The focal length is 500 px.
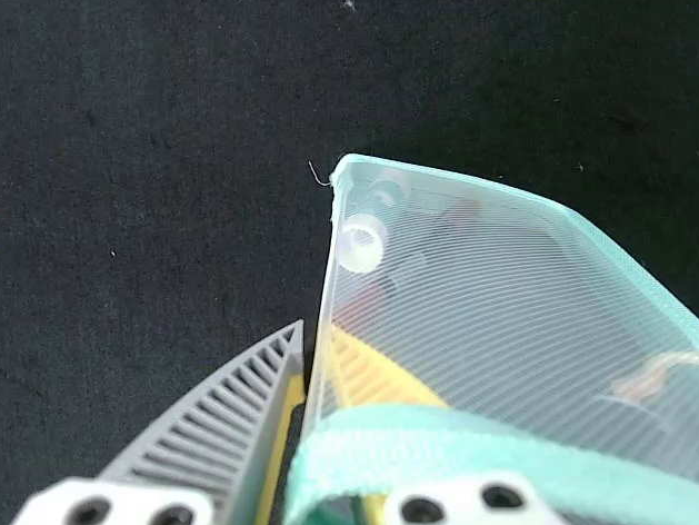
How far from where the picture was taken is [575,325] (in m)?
0.217

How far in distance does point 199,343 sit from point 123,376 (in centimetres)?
4.4

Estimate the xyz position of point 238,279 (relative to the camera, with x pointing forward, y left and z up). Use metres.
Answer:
(0.253, 0.056, -0.009)

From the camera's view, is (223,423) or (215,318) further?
(215,318)

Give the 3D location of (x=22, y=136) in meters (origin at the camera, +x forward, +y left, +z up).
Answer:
(0.239, 0.157, 0.061)

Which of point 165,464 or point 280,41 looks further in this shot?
point 280,41

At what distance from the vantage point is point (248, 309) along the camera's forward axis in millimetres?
256

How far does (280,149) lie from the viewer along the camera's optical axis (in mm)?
242

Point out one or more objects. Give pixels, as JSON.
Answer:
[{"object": "see-through pouch", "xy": [493, 318]}]

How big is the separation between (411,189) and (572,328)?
0.303 ft

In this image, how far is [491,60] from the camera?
0.236 metres

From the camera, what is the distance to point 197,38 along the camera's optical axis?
0.232 metres

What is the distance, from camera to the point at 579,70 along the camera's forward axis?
23.9 centimetres

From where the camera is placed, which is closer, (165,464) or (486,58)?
(165,464)

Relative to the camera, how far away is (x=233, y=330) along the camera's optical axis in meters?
0.259

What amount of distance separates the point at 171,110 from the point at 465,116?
0.139 m

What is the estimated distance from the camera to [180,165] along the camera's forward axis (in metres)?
0.243

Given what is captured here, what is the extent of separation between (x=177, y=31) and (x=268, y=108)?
0.053 meters
